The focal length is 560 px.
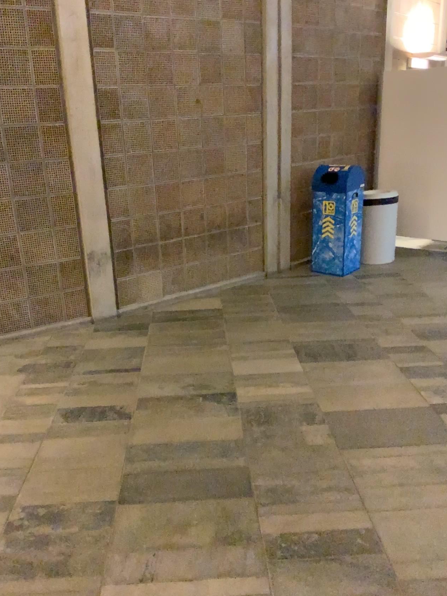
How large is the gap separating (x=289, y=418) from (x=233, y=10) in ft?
11.7

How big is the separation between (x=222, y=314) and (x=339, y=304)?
988 mm

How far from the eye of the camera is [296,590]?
1977 millimetres

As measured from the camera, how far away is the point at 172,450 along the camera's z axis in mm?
2834

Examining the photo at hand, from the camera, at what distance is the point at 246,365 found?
3.73 metres

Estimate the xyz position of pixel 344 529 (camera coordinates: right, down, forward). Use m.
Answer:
(0.48, 0.92, 2.25)

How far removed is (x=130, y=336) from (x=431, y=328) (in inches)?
88.6

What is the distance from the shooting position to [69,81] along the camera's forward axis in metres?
4.03

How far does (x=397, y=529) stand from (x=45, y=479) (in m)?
1.56

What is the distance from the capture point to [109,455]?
279 cm

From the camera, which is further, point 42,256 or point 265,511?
point 42,256

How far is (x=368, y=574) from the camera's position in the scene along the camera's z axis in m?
2.04

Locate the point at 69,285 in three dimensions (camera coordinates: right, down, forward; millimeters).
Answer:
(-1225, -97, 4430)

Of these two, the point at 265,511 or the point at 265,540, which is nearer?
the point at 265,540

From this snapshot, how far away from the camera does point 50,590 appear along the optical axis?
2005 millimetres

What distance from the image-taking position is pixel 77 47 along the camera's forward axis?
400 cm

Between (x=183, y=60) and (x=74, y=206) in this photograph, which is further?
(x=183, y=60)

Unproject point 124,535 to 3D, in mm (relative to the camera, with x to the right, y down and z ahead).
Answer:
(-397, 952, 2261)

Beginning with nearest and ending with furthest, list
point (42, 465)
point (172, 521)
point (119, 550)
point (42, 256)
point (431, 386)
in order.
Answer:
point (119, 550) → point (172, 521) → point (42, 465) → point (431, 386) → point (42, 256)

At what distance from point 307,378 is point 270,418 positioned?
53 centimetres

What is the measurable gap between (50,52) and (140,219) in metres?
1.41

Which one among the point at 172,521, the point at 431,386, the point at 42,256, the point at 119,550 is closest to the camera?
the point at 119,550

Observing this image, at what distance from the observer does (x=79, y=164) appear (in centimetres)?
422
